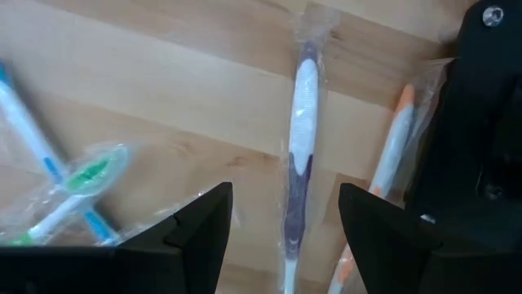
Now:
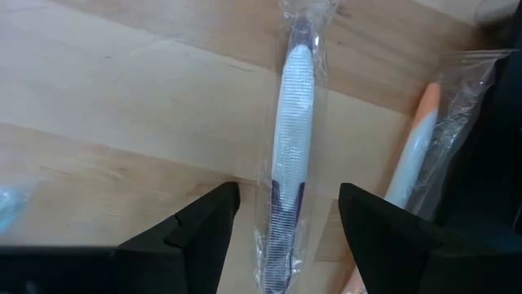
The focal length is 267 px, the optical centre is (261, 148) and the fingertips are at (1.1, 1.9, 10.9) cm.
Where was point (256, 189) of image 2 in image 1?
[277, 162]
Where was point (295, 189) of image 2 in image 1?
[306, 161]
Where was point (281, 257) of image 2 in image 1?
[297, 210]
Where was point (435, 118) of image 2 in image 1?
[412, 111]
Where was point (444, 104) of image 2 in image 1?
[418, 100]
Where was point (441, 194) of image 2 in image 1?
[415, 166]
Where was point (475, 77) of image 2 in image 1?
[432, 78]
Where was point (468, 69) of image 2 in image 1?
[429, 73]
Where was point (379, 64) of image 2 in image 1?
[366, 71]
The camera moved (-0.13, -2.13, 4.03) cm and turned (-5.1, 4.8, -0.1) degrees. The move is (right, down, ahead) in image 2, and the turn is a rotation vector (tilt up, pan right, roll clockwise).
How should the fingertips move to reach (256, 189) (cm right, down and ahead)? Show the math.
In image 1: (277, 162)
Lens distortion: small
Corrected for the turn = (277, 162) rotated by (5.1, -4.8, 0.1) degrees = (255, 138)
Disparity in y = 138 - 189 = -51 px
Pixels from centre = 138 - 148 = -10 px
Depth = (focal length × move down - pixels from centre × move ahead) / disparity = (267 × (-2.13) - (-10) × 4.03) / (-51) = (-568.71 - (-40.3)) / (-51) = -528.41 / (-51) = 10.4 cm
Right of the camera = (x - centre x) × depth / focal length = (256 - 261) × 10.4 / 267 = -0.2 cm
Down from the camera = (y - centre y) × depth / focal length = (189 - 148) × 10.4 / 267 = 1.6 cm
From the fingertips = (right, down, depth) - fingertips = (-0.2, 1.6, 10.4) - (1.1, 1.9, 10.9) = (-1.3, -0.3, -0.5) cm
Would closing now pinch that exact spot? yes
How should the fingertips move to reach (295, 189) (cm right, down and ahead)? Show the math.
In image 1: (306, 161)
Lens distortion: small
Corrected for the turn = (306, 161) rotated by (5.1, -4.8, 0.1) degrees = (283, 137)
Disparity in y = 137 - 189 = -52 px
Pixels from centre = 137 - 148 = -11 px
Depth = (focal length × move down - pixels from centre × move ahead) / disparity = (267 × (-2.13) - (-11) × 4.03) / (-52) = (-568.71 - (-44.33)) / (-52) = -524.38 / (-52) = 10.1 cm
Right of the camera = (x - centre x) × depth / focal length = (295 - 261) × 10.1 / 267 = 1.3 cm
Down from the camera = (y - centre y) × depth / focal length = (189 - 148) × 10.1 / 267 = 1.6 cm
From the fingertips = (right, down, depth) - fingertips = (1.3, 1.6, 10.1) - (1.1, 1.9, 10.9) = (0.2, -0.3, -0.8) cm
Would closing now pinch that exact spot? yes
